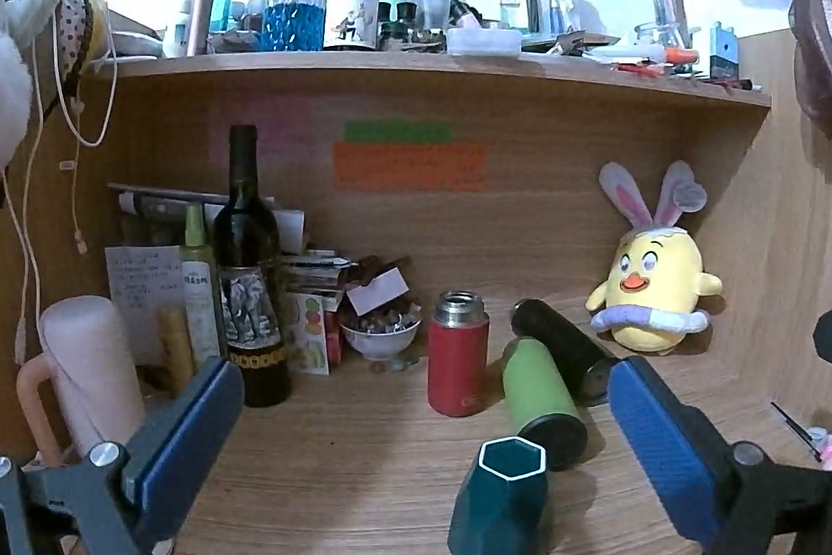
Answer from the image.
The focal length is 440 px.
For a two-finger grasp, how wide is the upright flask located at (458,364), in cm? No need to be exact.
It measures about 6 centimeters.
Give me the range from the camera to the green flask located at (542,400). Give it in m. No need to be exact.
I'd estimate 0.36 meters.
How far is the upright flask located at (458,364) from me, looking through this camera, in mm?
I'd estimate 417 millimeters.
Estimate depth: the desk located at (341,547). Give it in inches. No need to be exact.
10 inches from the camera.
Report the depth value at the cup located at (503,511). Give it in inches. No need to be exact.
Somewhere near 9 inches.
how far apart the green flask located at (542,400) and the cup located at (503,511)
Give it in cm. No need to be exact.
Roughly 14 centimeters in a straight line.
